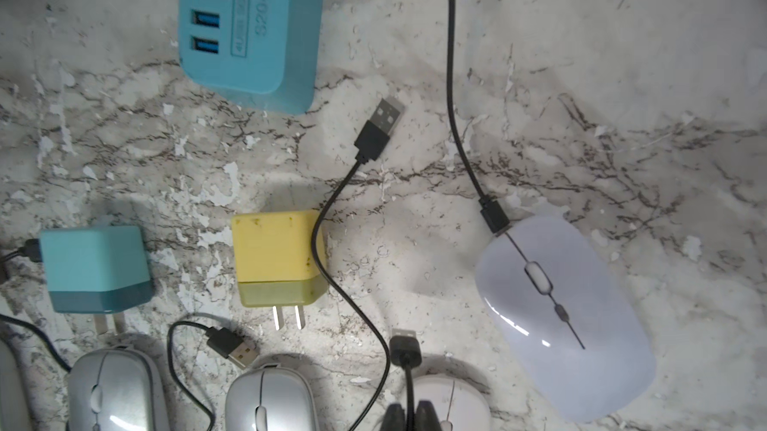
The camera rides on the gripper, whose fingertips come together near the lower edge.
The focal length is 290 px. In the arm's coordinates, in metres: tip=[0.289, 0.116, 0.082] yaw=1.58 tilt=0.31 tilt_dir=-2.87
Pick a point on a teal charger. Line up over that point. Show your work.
Teal charger: pixel (95, 268)
Spot straight below the gripper: (414, 326)
Offset right in the picture ≈ -0.170 m
Offset up in the picture ≈ 0.034 m
Picture right, in the arm's axes = (cos(yaw), sin(yaw)) = (cos(1.58), sin(1.58)) = (-0.009, 1.000)
Picture up, in the arm's axes = (-sin(yaw), cos(yaw)) = (-1.000, -0.009)
Move = offset right · picture right + offset up · picture up = -0.170 · (-0.009, 1.000) + 0.034 · (-1.000, -0.009) = (-0.032, -0.170) m
Target = tip + move = (0.289, 0.116) + (-0.032, -0.170) = (0.257, -0.054) m
Distance to move = √((-0.032)² + (-0.170)²) = 0.173 m
Already lined up (within 0.02 m)? 0.173 ≥ 0.02, so no
